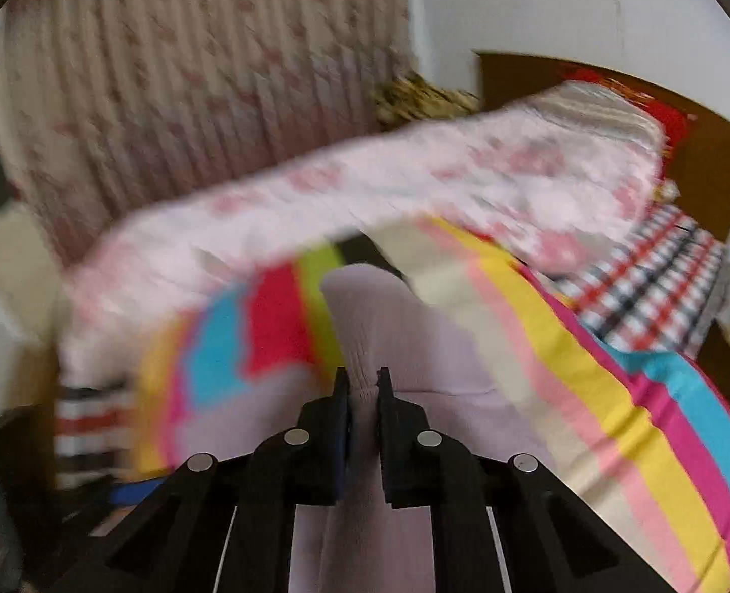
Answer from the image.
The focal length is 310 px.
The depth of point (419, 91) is 136.6 cm.
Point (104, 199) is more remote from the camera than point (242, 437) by 97.5 cm.
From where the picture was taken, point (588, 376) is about 20.1 cm away.
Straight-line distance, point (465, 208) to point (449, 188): 13.3 cm.
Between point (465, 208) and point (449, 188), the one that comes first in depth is point (465, 208).
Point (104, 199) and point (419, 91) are 177.2 cm apart.
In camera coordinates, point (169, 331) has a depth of 33.6 cm.
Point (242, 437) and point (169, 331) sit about 21.8 cm from each other.
